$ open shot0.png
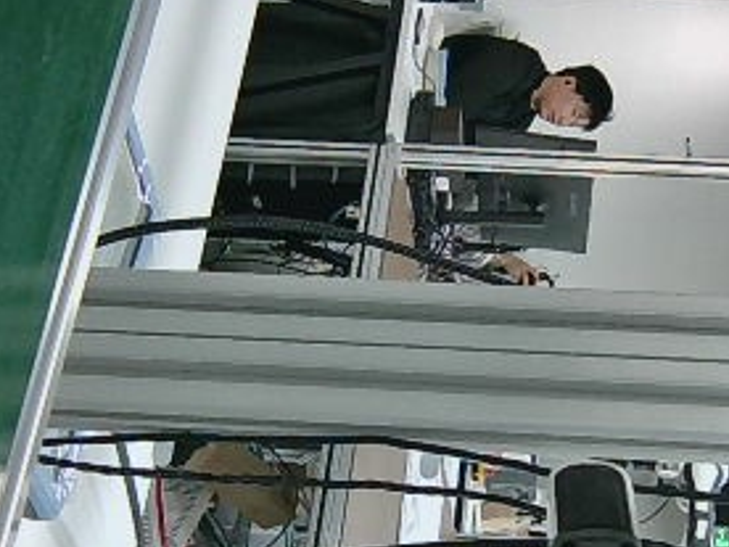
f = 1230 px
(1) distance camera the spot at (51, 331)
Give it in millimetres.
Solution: 327 millimeters.
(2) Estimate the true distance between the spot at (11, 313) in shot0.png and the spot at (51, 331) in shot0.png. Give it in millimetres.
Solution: It's about 26 millimeters.
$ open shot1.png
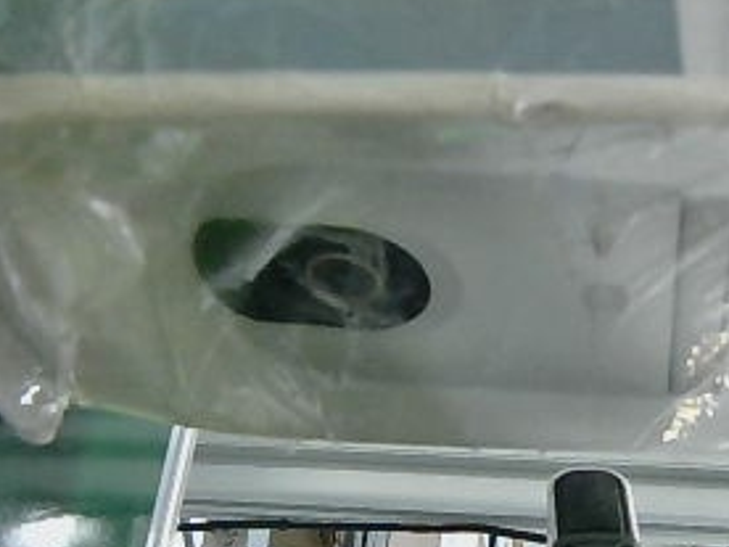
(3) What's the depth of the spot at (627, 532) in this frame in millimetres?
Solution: The depth is 254 millimeters.
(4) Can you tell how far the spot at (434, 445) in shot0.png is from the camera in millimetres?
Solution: Roughly 470 millimeters from the viewpoint.
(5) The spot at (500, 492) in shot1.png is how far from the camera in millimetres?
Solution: The spot at (500, 492) in shot1.png sits about 456 millimeters away.
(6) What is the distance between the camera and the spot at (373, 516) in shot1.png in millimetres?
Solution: Depth: 470 millimeters.
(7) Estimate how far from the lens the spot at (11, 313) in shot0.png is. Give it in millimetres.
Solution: The spot at (11, 313) in shot0.png sits about 302 millimeters away.
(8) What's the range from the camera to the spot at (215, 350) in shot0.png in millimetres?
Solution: 478 millimeters.
